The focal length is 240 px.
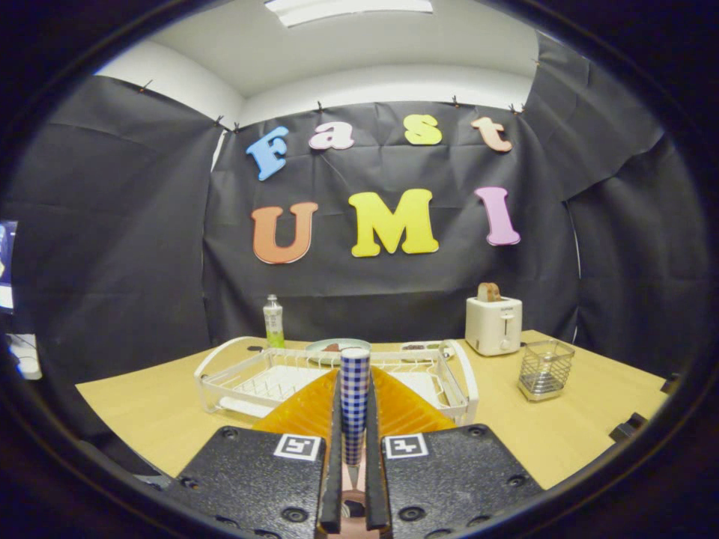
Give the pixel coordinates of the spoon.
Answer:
(354, 397)

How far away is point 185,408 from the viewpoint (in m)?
0.266

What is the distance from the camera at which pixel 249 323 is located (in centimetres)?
99.4

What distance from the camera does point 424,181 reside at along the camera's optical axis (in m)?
0.989

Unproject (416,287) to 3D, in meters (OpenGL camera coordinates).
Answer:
(0.222, -0.082, -0.931)

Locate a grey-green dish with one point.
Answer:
[317, 347]

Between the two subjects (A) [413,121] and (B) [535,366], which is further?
(A) [413,121]

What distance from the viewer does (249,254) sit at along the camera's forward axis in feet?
3.381

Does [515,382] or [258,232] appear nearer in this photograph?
[515,382]

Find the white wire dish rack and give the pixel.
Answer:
(221, 374)

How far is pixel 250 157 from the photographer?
1.104 metres

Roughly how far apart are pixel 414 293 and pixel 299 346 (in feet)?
1.630

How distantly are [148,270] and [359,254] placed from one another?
0.898m

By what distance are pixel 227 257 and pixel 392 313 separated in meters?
0.785

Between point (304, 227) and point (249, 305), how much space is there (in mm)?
471

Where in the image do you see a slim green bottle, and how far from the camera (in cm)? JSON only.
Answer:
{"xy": [273, 322], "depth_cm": 68.6}

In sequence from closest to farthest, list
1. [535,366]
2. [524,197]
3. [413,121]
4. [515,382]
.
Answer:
[535,366] < [515,382] < [524,197] < [413,121]

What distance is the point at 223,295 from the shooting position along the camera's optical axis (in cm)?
99.9

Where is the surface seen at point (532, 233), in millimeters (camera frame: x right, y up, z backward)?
(795, 194, -884)

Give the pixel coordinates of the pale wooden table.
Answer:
(146, 412)

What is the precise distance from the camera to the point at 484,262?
90.8 centimetres

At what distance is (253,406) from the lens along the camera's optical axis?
0.312m

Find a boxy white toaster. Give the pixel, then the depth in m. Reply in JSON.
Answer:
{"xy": [493, 324], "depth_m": 0.553}
